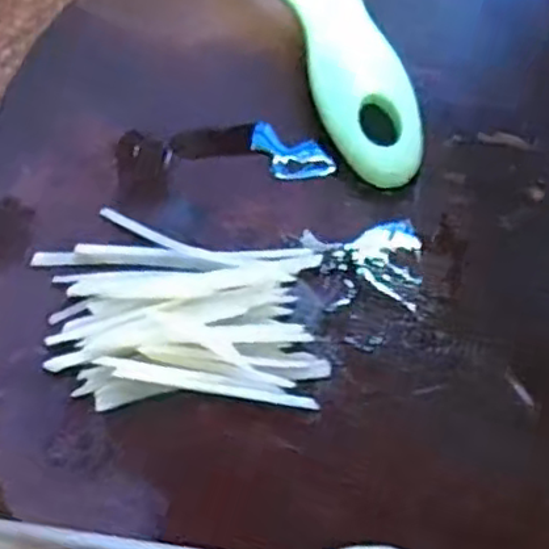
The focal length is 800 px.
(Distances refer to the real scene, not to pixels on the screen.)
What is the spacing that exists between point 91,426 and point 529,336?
0.14 meters

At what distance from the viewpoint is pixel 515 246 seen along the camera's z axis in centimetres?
25.6

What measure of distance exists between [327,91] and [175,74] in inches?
2.30

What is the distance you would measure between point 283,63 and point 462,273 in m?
0.10

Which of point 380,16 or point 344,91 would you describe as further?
point 380,16

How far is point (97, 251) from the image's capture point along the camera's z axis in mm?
253

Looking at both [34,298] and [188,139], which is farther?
[188,139]

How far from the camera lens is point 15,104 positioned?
27.8 cm

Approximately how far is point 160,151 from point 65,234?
0.142 feet

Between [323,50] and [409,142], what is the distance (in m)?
0.04

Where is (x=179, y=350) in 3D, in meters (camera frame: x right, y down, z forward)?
(-0.028, 0.022, 0.236)

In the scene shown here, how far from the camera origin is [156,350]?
236 mm

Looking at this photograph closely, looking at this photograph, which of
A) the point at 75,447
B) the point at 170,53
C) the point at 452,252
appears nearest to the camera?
the point at 75,447

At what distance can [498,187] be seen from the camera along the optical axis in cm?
26.5

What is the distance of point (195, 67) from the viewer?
0.29m

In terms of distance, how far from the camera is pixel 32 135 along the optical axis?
0.27m

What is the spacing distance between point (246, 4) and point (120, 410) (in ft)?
0.52

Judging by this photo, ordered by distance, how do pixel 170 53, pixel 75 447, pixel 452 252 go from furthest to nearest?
pixel 170 53 → pixel 452 252 → pixel 75 447

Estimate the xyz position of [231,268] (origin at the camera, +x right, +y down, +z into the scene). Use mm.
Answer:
(-13, -2, 248)

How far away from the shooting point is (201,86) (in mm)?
284

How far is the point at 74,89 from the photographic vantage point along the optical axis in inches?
11.05

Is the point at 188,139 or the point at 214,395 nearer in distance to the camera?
the point at 214,395

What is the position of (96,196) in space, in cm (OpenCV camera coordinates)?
(-5.8, -2.6, 26.4)
